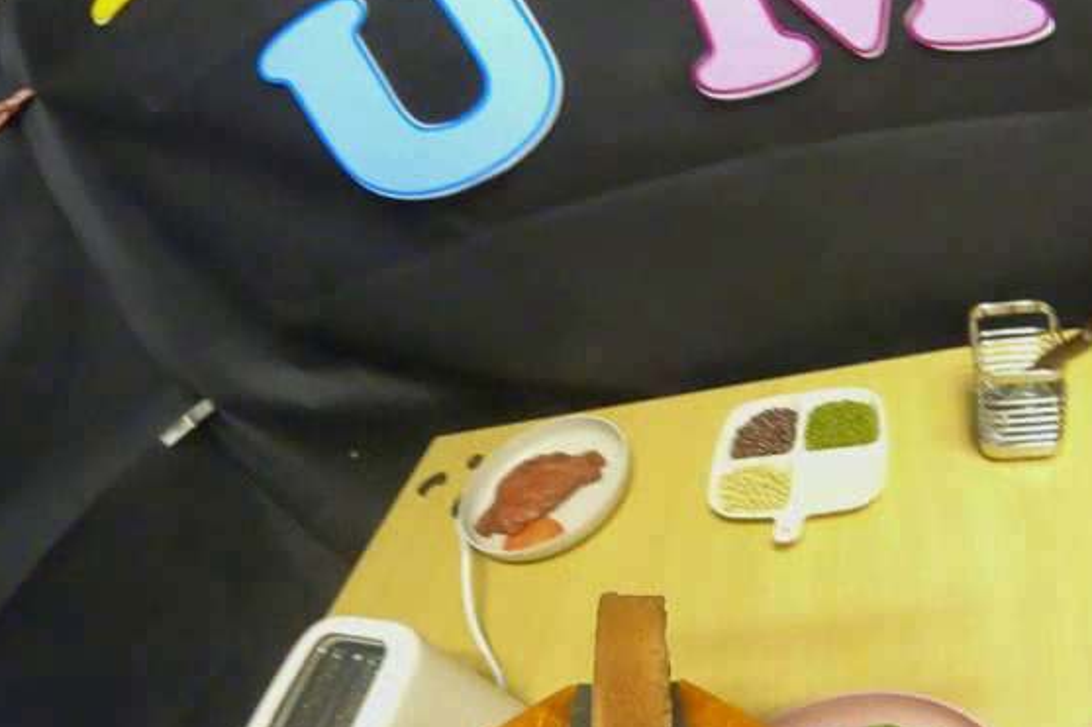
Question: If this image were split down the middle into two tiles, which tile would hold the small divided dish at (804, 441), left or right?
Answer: Right

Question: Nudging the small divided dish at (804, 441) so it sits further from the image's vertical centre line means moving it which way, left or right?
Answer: Right

